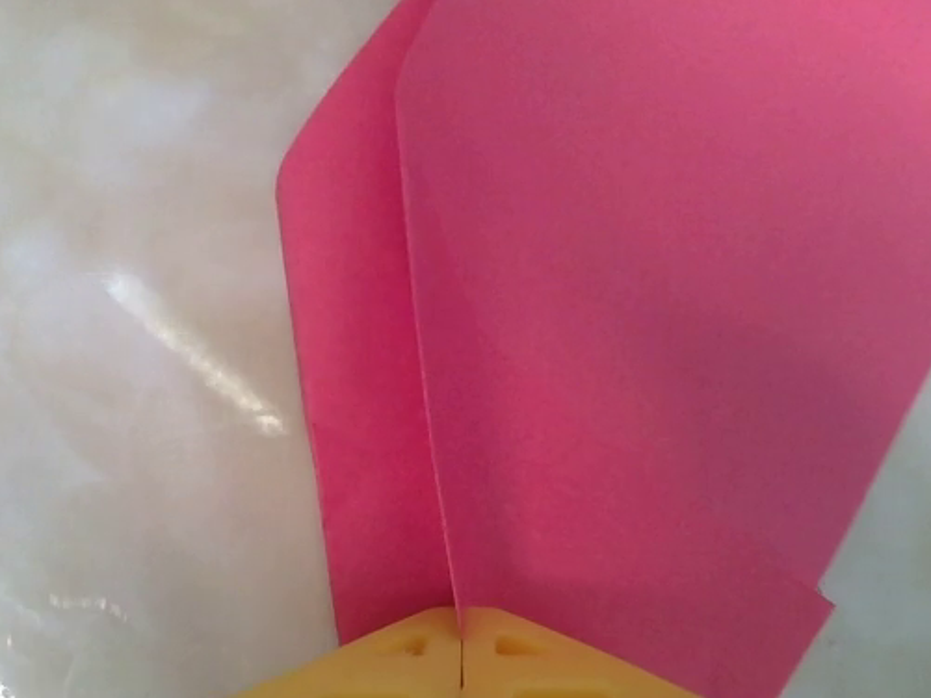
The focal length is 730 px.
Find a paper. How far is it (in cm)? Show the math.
Position in the image: (714, 158)
Endpoints: (301, 139), (901, 417)
Apparent span = √((901 − 301)² + (417 − 139)²) = 661 px
Actual span ≈ 9.8 cm
Depth = focal length × actual span / apparent span = 730 × 9.8 / 661 = 10.8 cm
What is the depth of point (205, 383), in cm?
9.6
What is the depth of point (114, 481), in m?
0.092
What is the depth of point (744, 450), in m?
0.104
